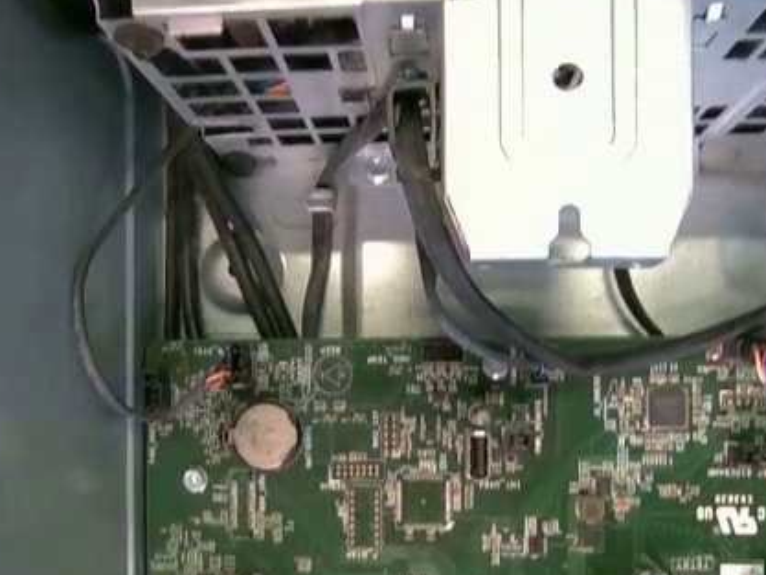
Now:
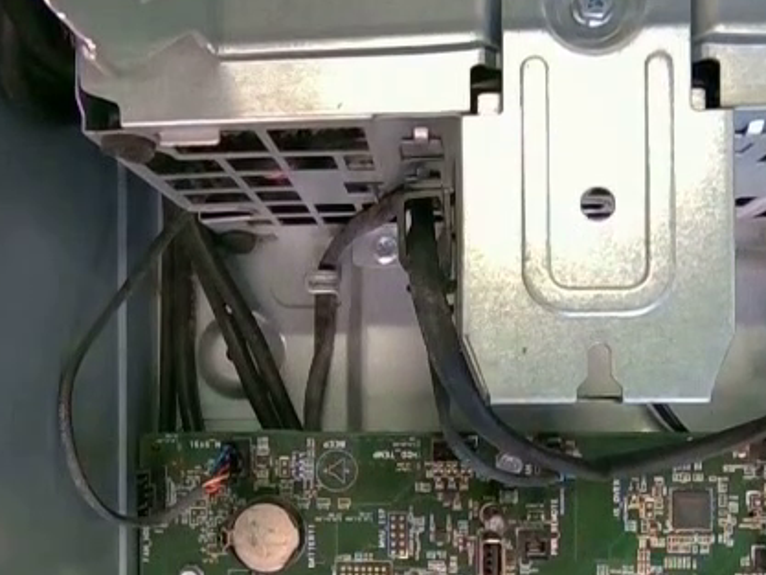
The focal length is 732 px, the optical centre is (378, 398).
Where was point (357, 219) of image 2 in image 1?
[351, 133]
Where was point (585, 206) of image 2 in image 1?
[556, 80]
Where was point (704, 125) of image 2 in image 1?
[665, 4]
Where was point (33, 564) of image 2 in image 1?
[49, 440]
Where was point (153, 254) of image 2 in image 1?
[159, 165]
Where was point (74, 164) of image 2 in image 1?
[86, 75]
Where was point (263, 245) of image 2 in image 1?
[263, 169]
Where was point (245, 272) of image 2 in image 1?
[246, 195]
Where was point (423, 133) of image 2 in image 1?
[409, 22]
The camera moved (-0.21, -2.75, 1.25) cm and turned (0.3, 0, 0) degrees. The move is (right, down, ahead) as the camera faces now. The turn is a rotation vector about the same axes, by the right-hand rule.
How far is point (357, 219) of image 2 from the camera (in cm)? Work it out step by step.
In image 1: (351, 133)
Lens distortion: small
Without the rotation = (351, 133) rotated by (-0.3, 0, 0) degrees = (351, 137)
Disparity in y = 137 - 219 = -82 px
Pixels from centre = 137 - 398 = -261 px
Depth = (focal length * move down - pixels from centre * move ahead) / disparity = (732 * (-2.75) - (-261) * 1.25) / (-82) = (-2013 - (-326.25)) / (-82) = -1686.75 / (-82) = 20.6 cm
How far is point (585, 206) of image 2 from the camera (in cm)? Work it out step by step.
In image 1: (556, 80)
Lens distortion: small
Without the rotation = (556, 80) rotated by (-0.3, 0, 0) degrees = (556, 85)
Disparity in y = 85 - 206 = -121 px
Pixels from centre = 85 - 398 = -313 px
Depth = (focal length * move down - pixels from centre * move ahead) / disparity = (732 * (-2.75) - (-313) * 1.25) / (-121) = (-2013 - (-391.25)) / (-121) = -1621.75 / (-121) = 13.4 cm
